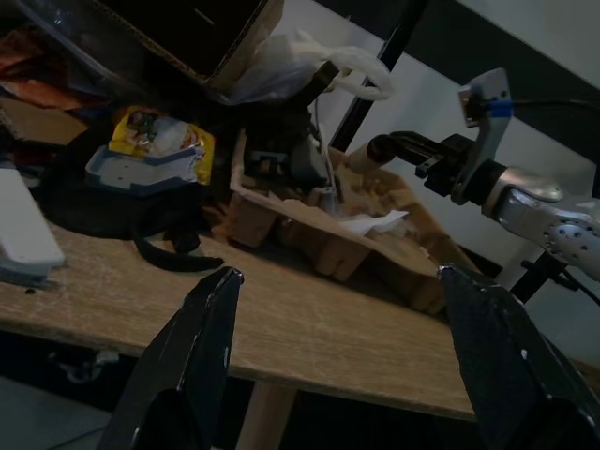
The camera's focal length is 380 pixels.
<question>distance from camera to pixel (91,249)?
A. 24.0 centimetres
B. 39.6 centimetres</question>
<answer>A</answer>
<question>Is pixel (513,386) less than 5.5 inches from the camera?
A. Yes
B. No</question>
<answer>A</answer>
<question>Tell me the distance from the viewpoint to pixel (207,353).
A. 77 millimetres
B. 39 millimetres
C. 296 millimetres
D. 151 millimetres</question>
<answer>A</answer>
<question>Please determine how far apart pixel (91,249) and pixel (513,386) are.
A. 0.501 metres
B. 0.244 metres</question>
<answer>B</answer>
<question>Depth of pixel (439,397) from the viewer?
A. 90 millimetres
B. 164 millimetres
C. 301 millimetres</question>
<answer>C</answer>
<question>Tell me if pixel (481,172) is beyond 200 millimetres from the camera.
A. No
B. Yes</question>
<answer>B</answer>
